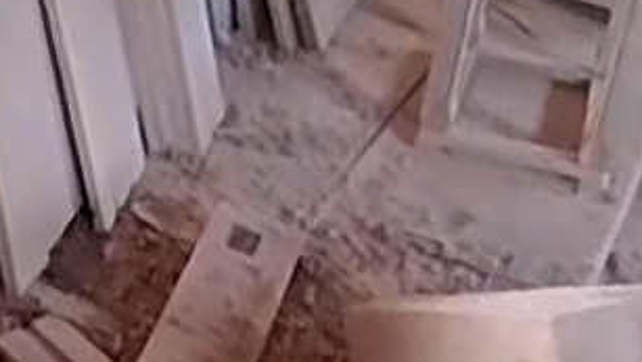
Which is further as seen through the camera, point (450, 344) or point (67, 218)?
point (67, 218)

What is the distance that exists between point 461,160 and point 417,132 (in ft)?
0.32

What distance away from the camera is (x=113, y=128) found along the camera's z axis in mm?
2054

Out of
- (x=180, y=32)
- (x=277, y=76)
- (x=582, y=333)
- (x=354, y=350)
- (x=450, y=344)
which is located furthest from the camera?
(x=277, y=76)

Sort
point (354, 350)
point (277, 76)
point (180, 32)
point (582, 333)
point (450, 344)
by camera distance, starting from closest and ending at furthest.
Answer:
point (582, 333)
point (450, 344)
point (354, 350)
point (180, 32)
point (277, 76)

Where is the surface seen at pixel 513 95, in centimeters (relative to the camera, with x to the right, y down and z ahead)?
(34.6, -15.5, 245.8)

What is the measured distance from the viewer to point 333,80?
2.44m

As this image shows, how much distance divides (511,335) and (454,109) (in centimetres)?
90.9

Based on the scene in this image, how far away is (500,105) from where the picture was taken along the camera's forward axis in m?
2.44

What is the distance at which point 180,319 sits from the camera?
1867 mm

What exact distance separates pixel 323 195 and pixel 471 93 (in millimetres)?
399

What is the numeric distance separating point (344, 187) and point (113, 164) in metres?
0.39

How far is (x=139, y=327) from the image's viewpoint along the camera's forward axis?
6.176 feet

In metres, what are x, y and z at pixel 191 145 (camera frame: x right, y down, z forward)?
(-0.215, -0.059, 2.231)

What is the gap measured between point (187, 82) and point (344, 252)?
1.275ft

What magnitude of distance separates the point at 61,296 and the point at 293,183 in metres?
0.50

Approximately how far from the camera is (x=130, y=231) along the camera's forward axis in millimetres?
2046

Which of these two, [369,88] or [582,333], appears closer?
[582,333]

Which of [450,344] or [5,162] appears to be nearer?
[450,344]

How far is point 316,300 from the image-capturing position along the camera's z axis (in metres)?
2.01

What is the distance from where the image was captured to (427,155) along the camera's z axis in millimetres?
2293

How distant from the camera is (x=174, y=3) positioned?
2182mm

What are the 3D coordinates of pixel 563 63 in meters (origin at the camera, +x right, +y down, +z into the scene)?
(0.451, -0.219, 2.545)
